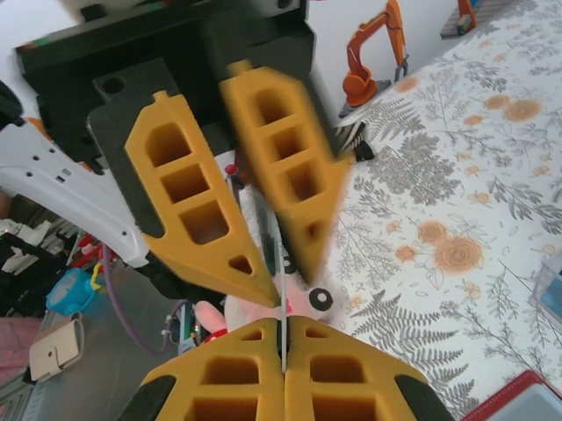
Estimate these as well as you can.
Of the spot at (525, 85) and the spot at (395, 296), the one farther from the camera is the spot at (525, 85).
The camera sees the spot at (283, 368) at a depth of 6.7 centimetres.
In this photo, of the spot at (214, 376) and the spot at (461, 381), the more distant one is the spot at (461, 381).
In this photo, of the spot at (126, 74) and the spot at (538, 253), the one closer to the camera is the spot at (126, 74).
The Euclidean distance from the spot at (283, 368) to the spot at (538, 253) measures 35.1 centimetres.
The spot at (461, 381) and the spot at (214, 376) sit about 30.0 centimetres from each other.
